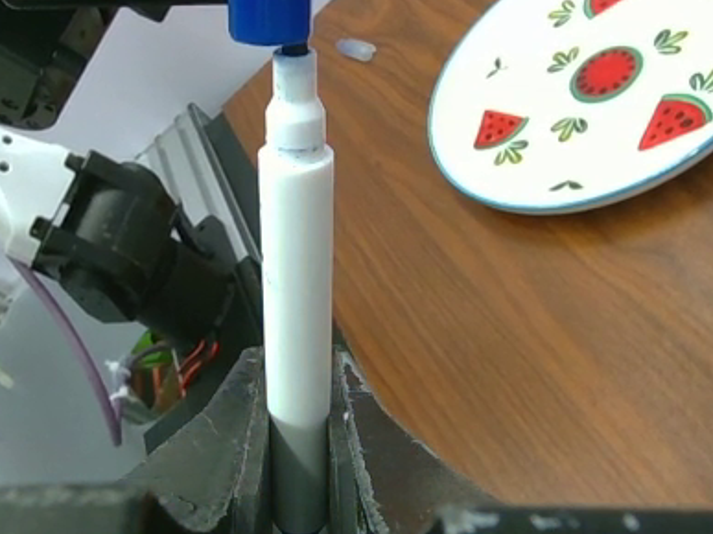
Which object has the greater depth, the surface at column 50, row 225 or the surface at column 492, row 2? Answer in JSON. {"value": "surface at column 492, row 2"}
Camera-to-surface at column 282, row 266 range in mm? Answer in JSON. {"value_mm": 93}
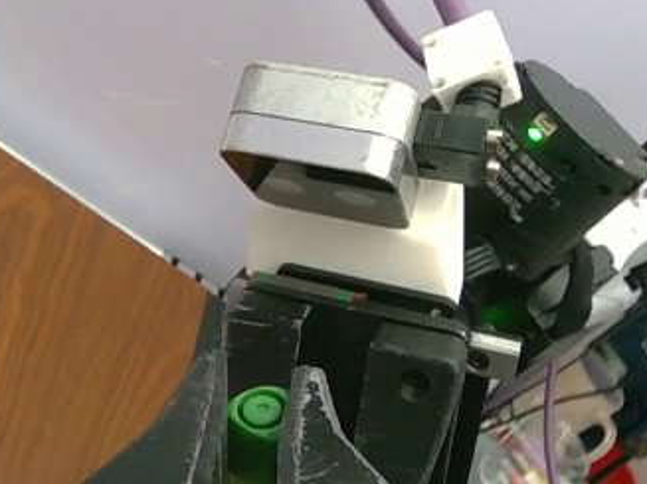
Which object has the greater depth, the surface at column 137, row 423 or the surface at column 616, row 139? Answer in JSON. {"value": "surface at column 137, row 423"}
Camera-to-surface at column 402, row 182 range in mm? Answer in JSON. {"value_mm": 174}
